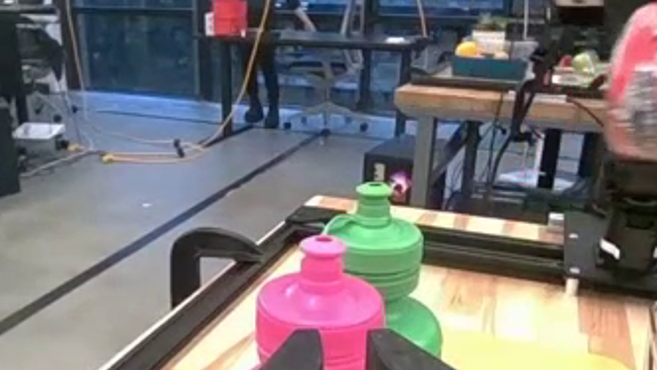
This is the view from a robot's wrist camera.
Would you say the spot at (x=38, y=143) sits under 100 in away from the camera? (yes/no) no
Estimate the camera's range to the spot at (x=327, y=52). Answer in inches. 192.5
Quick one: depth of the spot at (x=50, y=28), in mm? 4934
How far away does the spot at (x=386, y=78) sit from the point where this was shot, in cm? 480.1
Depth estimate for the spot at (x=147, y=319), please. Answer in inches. 91.0
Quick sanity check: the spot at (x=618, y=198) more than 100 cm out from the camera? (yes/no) no
